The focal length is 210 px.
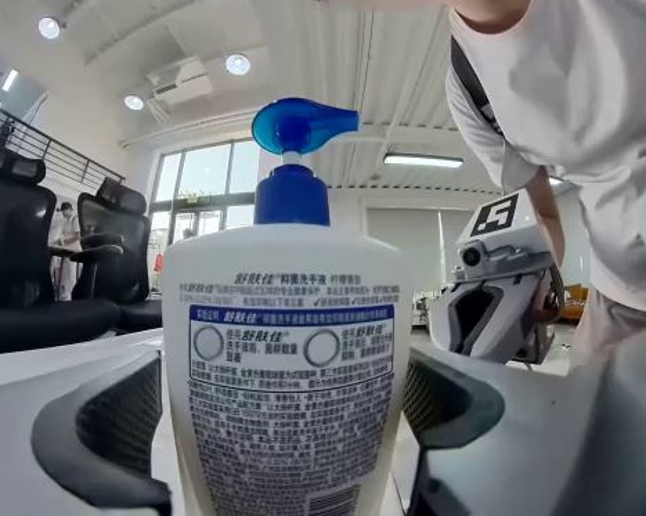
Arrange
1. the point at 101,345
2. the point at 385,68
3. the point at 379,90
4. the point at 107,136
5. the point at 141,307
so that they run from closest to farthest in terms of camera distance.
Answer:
1. the point at 101,345
2. the point at 141,307
3. the point at 385,68
4. the point at 379,90
5. the point at 107,136

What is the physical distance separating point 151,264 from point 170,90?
433.0 centimetres

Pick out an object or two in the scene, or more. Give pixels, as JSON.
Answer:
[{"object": "bottle", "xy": [288, 371]}]

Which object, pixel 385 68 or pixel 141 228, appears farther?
pixel 385 68

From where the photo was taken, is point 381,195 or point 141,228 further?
point 381,195

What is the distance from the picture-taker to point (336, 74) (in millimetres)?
1712

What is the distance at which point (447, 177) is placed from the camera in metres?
3.874

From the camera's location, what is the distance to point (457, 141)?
2.603m

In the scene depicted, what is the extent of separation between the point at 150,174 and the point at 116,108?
2479mm

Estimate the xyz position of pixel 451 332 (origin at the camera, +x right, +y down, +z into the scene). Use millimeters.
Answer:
(95, 54, 142)

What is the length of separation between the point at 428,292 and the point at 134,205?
497.5 centimetres

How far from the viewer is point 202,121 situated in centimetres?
418.7

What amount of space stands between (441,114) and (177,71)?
5.352 m

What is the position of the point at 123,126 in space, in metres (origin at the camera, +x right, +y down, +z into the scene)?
(-5.834, -4.049, 3.830)

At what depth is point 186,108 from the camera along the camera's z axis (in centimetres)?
420.1

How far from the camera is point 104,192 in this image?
2.448 feet

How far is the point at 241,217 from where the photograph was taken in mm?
4847

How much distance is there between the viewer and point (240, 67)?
10.656 ft
